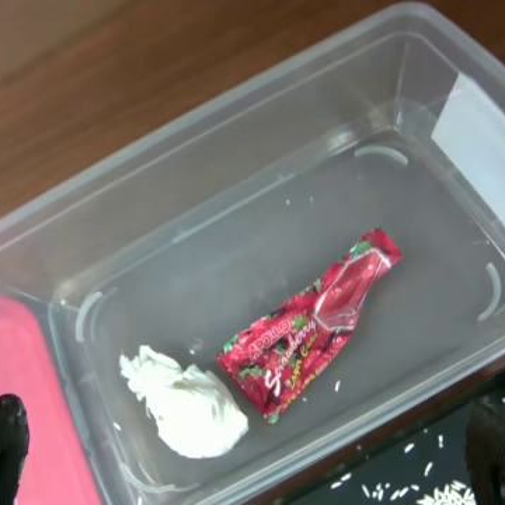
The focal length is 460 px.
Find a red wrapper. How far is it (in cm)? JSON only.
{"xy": [278, 352], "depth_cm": 28.7}
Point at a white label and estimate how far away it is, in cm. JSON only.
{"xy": [502, 163], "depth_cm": 25.2}
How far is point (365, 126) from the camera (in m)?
0.340
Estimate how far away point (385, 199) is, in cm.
32.1
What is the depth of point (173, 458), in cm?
28.5
